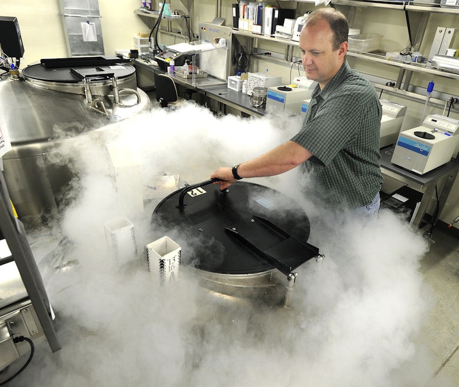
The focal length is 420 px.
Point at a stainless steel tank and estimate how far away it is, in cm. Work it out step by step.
Pixel: (240, 237)
Edge pixels: (159, 203), (318, 259)
Span in pixels = √((318 - 159)² + (259 - 203)²) = 169 px
Physical span ≈ 73.7 cm
Distance from the camera = focal length × physical span / span in pixels = 420 × 73.7 / 169 = 183.2 cm
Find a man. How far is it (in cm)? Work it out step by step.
Pixel: (330, 123)
Edge pixels: (326, 199), (335, 10)
Span in pixels = √((335 - 326)² + (199 - 10)²) = 189 px
Physical span ≈ 94.7 cm
Distance from the camera = focal length × physical span / span in pixels = 420 × 94.7 / 189 = 210.4 cm
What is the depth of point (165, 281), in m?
1.676
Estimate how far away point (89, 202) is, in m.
2.054
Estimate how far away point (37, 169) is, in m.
2.668
